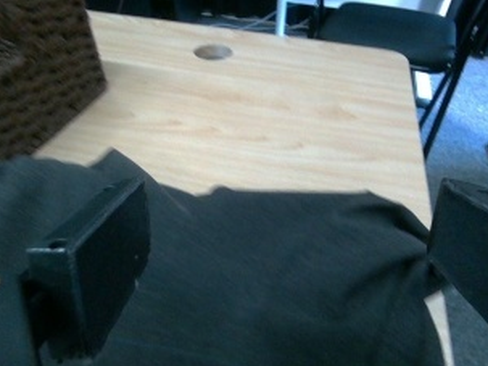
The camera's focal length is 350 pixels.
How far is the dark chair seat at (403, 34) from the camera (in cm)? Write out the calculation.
Real size ≈ 37.3 cm
Endpoints: (335, 12), (454, 51)
Size in pixels = √((454 − 335)² + (51 − 12)²) = 125 px
Distance = focal length × real size ÷ size in pixels = 350 × 37.3 ÷ 125 = 104.4 cm
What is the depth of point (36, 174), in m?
0.19
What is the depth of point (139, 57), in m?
0.44
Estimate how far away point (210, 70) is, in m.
0.42
